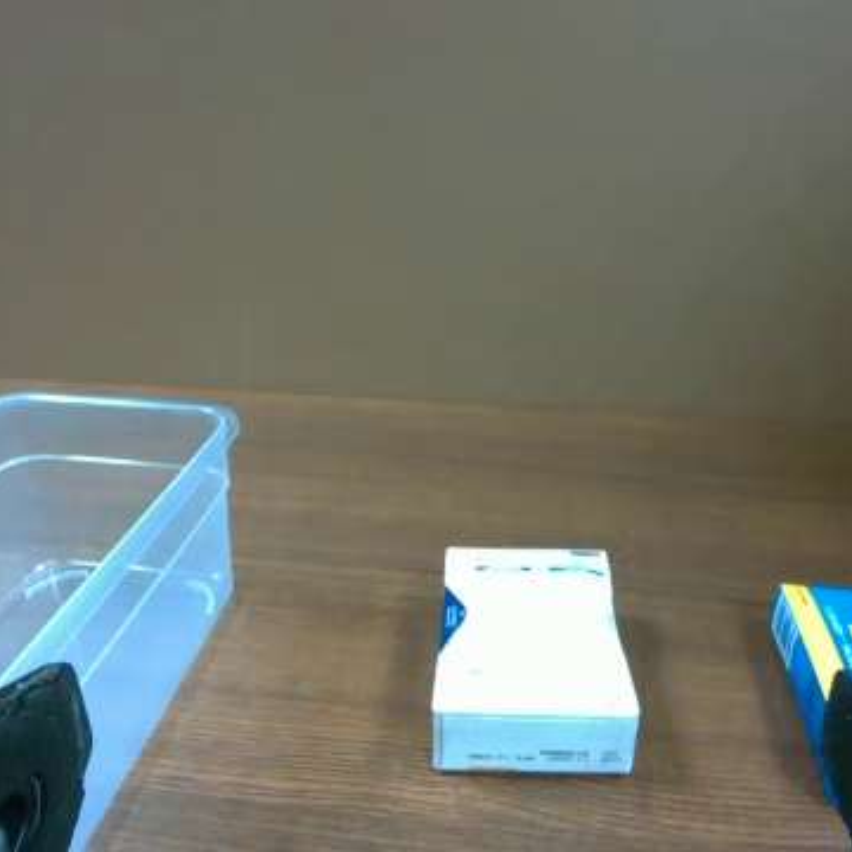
Which one is closer to the lens, the white Panadol box located at [533, 699] or the container located at [17, 552], in this image? the white Panadol box
Not the length, the width: how wide is the white Panadol box located at [533, 699]? 7.6 centimetres
Distance, the container located at [17, 552] to the white Panadol box located at [533, 699]? 28.1 centimetres
